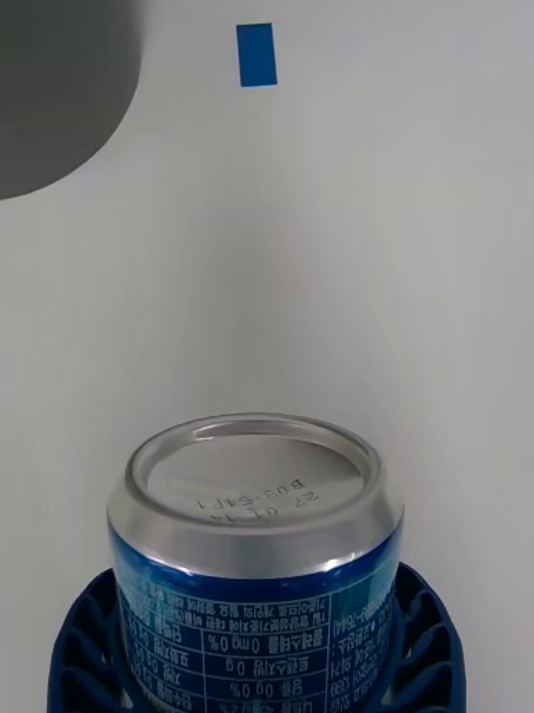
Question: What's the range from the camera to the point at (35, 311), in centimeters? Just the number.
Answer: 25.6

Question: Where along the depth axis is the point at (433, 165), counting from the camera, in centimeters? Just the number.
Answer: 27.9

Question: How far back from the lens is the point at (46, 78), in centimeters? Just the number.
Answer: 21.7

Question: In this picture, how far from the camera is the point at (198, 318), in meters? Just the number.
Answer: 0.256

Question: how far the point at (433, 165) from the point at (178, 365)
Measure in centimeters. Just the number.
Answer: 16.2

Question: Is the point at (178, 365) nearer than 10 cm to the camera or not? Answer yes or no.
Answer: No.

